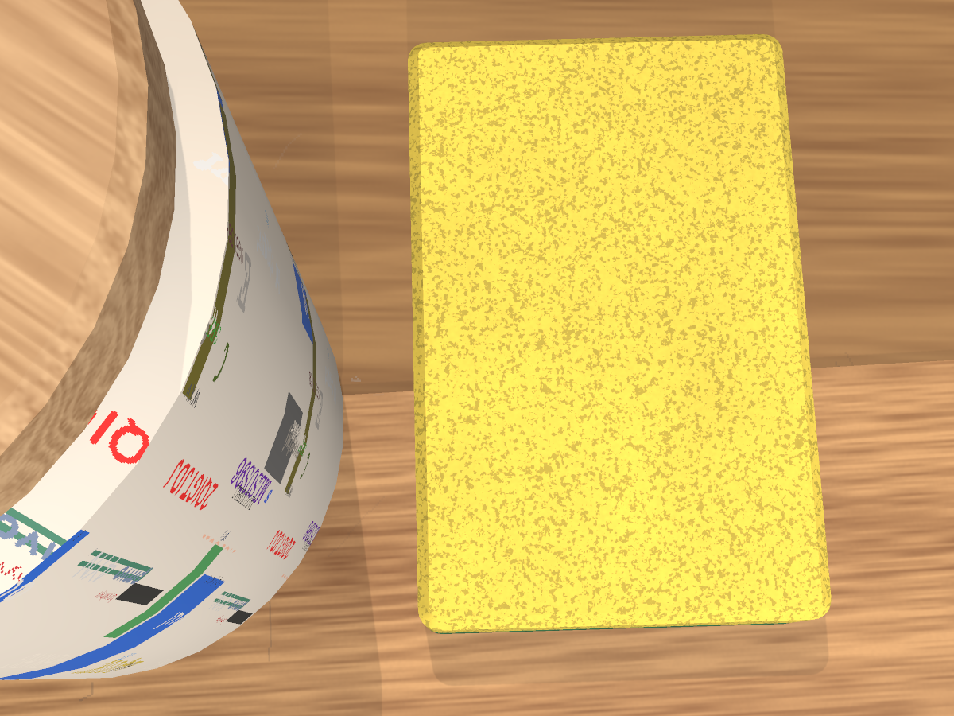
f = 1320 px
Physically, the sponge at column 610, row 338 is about 10.5 cm in length.
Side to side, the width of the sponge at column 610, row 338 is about 6.8 cm.
